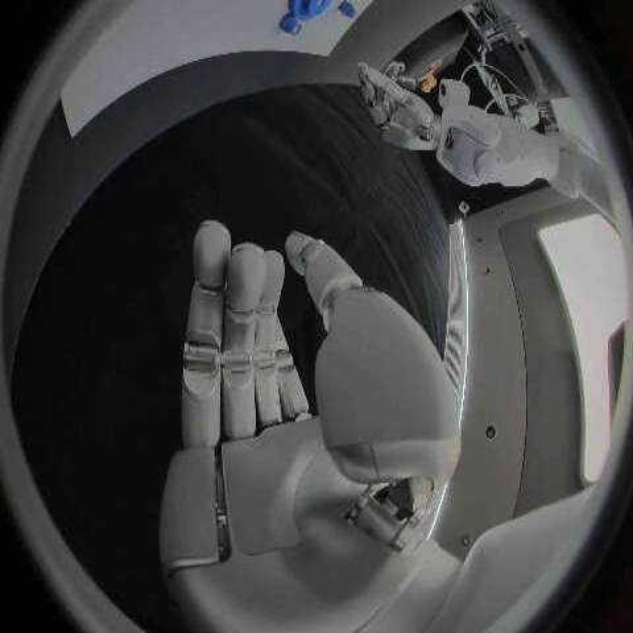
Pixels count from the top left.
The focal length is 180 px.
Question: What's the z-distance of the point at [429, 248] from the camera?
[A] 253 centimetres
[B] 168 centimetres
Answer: B

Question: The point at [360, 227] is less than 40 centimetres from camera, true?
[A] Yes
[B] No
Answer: B

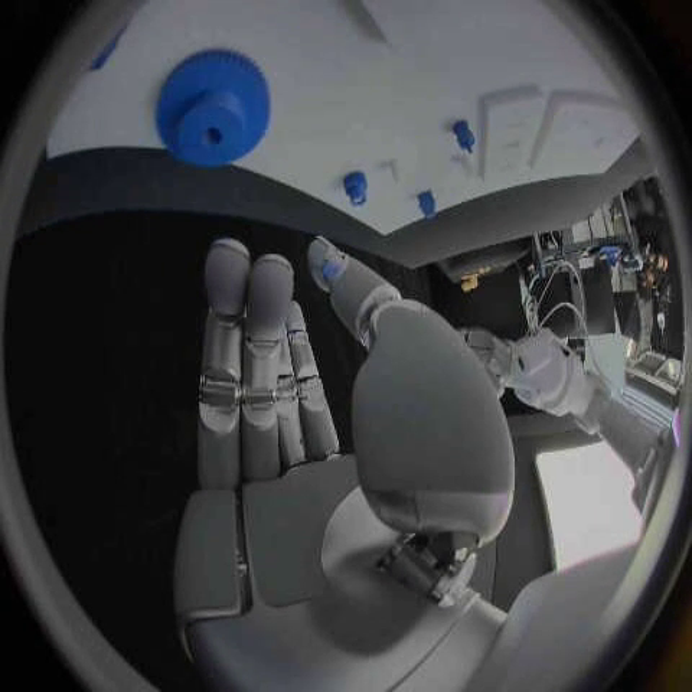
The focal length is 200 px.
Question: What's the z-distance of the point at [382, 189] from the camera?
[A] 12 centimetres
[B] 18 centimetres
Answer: B

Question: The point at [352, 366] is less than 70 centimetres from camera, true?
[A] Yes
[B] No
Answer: B

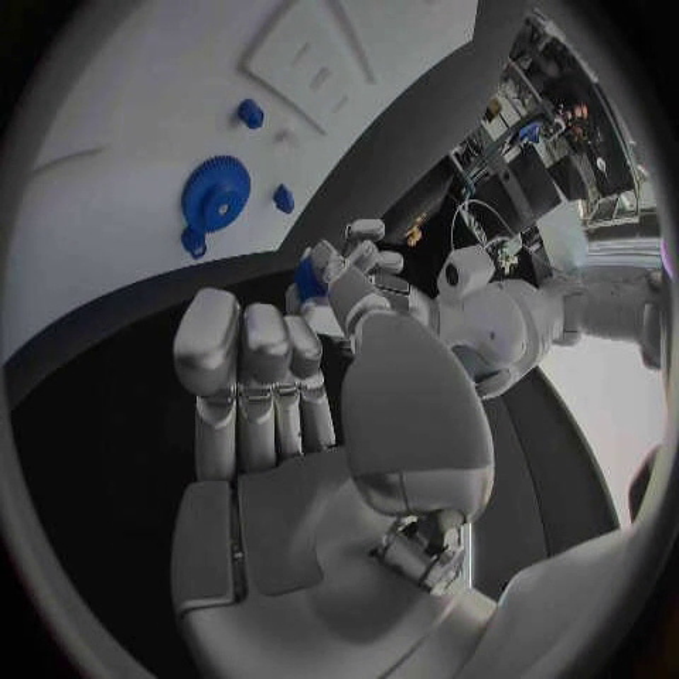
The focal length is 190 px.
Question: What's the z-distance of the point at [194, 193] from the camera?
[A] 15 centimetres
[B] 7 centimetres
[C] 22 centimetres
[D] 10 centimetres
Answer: D

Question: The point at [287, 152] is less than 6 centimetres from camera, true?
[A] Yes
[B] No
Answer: B

